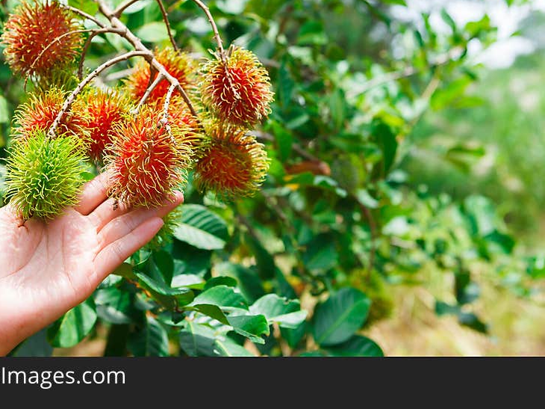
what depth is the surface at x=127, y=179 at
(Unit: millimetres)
Around 373 mm
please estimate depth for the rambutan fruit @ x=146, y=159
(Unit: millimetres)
Around 360 mm
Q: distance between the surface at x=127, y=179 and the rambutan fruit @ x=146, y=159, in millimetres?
Around 21 mm
